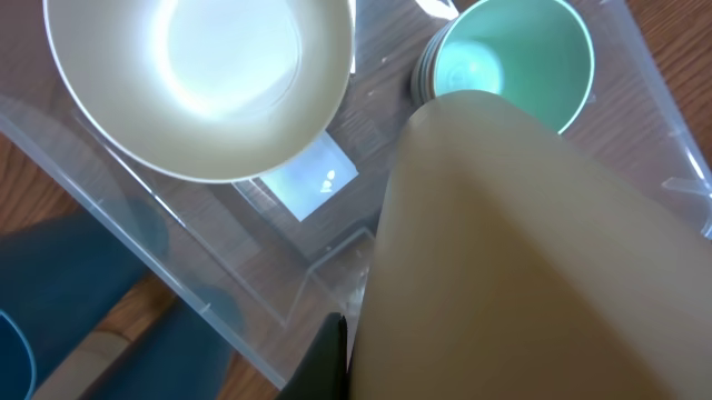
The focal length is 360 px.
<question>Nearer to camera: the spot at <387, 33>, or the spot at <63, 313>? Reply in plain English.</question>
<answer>Going with the spot at <63, 313>.</answer>
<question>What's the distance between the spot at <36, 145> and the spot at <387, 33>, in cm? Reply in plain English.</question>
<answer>It comes to 24.1 centimetres.</answer>
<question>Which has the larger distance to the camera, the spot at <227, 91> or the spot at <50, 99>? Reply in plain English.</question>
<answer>Farther: the spot at <227, 91></answer>
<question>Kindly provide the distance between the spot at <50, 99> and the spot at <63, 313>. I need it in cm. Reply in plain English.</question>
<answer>Just about 12.1 centimetres.</answer>
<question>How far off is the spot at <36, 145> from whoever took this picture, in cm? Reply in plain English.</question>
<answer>It's about 17.7 centimetres away.</answer>
